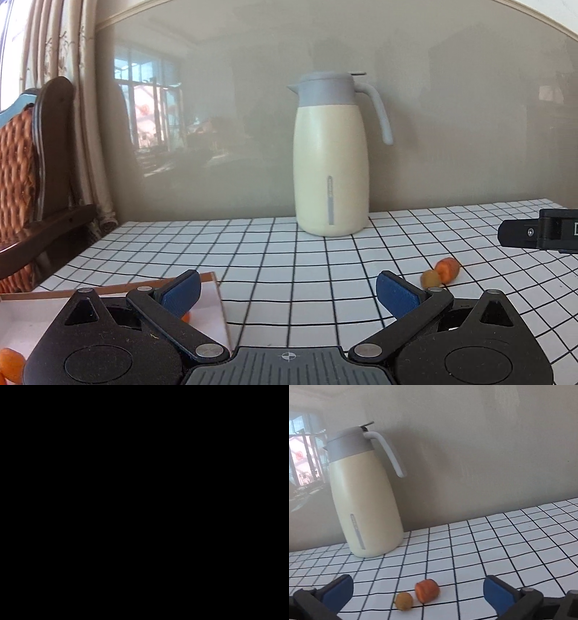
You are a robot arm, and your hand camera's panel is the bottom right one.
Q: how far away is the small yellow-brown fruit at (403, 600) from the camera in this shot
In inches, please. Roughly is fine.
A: 10
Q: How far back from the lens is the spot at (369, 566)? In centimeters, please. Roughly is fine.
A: 40
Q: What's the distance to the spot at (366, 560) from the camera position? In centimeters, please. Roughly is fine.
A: 43
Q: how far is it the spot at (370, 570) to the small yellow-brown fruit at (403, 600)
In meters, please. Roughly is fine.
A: 0.15
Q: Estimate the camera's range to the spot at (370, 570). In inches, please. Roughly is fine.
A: 15
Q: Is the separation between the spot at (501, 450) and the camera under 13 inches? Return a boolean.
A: False
